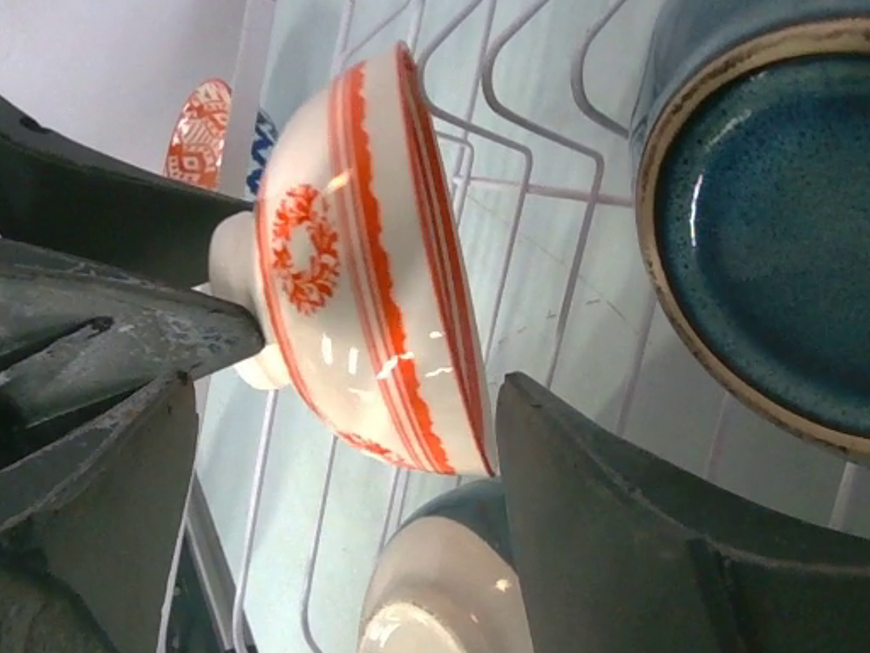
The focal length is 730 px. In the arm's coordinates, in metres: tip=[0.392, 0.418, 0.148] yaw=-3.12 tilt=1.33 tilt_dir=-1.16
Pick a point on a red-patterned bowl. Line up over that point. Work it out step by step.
Red-patterned bowl: pixel (338, 262)
Where the gripper would land: (382, 383)
Gap right in the picture ≈ 0.003 m
Gap up in the picture ≈ 0.024 m
Picture right, in the arm's axes = (cos(yaw), sin(yaw)) = (cos(-3.12), sin(-3.12)) = (-1.000, -0.022)
Picture up, in the arm's axes = (-sin(yaw), cos(yaw)) = (0.022, -1.000)
Move = gap right · picture right + gap up · picture up = 0.003 · (-1.000, -0.022) + 0.024 · (0.022, -1.000) = (-0.002, -0.024) m
New position = tip + move = (0.392, 0.418) + (-0.002, -0.024) = (0.390, 0.394) m
Distance to move = √((-0.002)² + (-0.024)²) = 0.024 m
Already lined up (within 0.02 m)? 0.024 ≥ 0.02, so no
